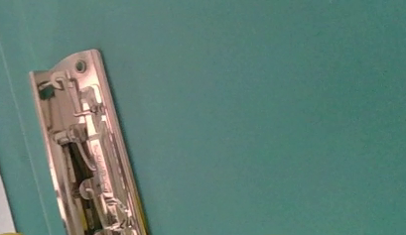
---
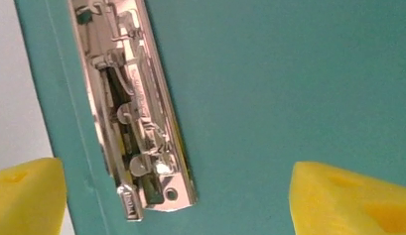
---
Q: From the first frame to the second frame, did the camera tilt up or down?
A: down
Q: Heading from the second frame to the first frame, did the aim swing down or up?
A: up
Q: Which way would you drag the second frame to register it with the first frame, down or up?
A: down
